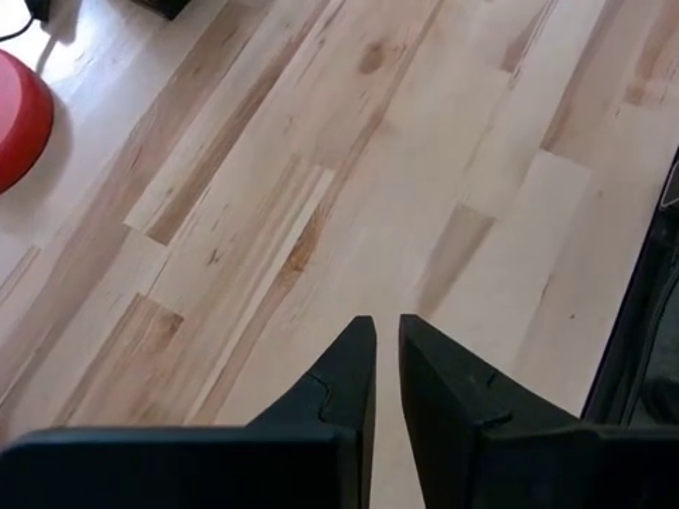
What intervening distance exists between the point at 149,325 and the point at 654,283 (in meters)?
0.364

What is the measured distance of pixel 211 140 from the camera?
38.2cm

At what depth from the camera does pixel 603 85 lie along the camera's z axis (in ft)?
1.206

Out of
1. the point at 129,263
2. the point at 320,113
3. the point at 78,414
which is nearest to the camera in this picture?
the point at 78,414

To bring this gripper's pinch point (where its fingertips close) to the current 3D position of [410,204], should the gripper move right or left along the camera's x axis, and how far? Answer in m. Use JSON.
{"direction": "right", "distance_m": 0.042}

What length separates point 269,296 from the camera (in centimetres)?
33.7

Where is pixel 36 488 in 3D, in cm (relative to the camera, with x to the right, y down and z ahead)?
(-2.4, 1.9, 3.7)

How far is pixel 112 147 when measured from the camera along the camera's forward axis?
388 millimetres

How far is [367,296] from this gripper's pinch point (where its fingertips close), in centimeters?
22.2

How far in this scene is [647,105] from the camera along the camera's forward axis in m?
0.359

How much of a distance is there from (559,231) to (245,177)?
0.801ft

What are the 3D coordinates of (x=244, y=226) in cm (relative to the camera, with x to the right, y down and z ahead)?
(-7.3, -2.1, 35.6)

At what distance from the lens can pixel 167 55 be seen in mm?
414

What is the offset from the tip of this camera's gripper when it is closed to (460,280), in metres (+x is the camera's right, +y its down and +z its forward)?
(0.074, -0.001, 0.219)

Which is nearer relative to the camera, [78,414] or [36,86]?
[78,414]

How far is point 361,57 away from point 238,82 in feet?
0.356

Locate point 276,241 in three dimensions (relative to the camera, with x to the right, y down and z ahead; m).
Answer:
(-0.048, -0.010, 0.350)

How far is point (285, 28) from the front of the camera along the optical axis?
41.2 centimetres

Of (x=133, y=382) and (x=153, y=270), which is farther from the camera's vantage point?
(x=153, y=270)

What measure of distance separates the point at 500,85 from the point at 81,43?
37.9 centimetres

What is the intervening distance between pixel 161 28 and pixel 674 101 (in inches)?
17.49

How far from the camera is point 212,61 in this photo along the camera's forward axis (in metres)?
0.407

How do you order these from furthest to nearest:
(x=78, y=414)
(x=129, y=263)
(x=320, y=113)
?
1. (x=320, y=113)
2. (x=129, y=263)
3. (x=78, y=414)

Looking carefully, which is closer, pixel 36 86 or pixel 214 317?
pixel 214 317

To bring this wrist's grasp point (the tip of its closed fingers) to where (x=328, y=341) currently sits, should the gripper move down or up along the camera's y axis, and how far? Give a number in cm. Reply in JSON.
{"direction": "down", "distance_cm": 4.1}

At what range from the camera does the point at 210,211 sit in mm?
362

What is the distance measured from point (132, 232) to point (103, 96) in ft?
0.447
